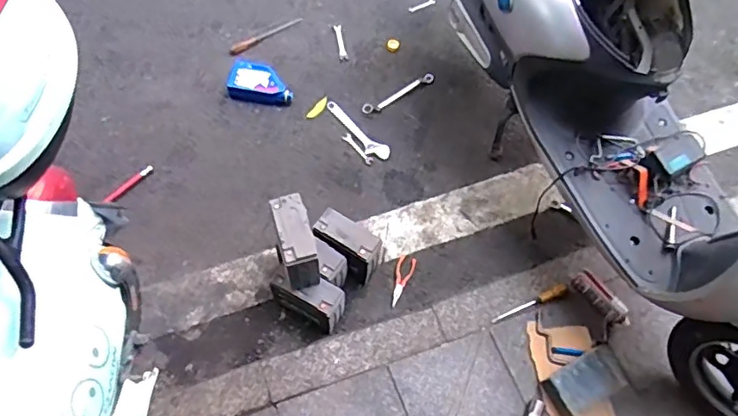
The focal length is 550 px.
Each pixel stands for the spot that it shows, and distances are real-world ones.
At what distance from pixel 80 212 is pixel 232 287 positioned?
0.57 metres

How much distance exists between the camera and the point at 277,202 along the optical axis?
4.223ft

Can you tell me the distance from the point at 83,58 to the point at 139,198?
0.55 metres

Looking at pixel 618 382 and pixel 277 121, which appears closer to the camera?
pixel 618 382

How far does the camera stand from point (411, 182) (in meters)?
1.71

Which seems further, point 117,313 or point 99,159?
point 99,159

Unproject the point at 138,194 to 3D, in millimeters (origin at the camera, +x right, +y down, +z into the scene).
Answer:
(-670, -40, 1608)

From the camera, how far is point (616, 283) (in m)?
1.57

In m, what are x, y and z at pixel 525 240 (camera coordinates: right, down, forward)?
(0.457, 0.096, 1.617)

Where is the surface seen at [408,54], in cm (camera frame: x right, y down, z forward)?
(14.2, -54.4, 196.4)

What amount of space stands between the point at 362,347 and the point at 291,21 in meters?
1.21

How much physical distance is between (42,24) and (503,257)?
1266mm

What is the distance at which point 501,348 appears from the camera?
4.828 ft

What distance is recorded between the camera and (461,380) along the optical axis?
141.7 centimetres

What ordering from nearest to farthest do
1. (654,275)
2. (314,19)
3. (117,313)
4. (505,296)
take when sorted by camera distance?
(117,313) → (654,275) → (505,296) → (314,19)

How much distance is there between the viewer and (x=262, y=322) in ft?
4.82

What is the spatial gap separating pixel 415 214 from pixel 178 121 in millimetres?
822

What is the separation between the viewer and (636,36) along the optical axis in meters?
1.43

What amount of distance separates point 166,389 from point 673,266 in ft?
4.08

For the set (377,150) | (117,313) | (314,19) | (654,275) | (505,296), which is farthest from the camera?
(314,19)

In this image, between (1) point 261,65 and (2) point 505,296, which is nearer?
(2) point 505,296

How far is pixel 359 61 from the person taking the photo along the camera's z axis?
1.93m

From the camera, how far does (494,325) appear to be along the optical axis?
149.7 centimetres
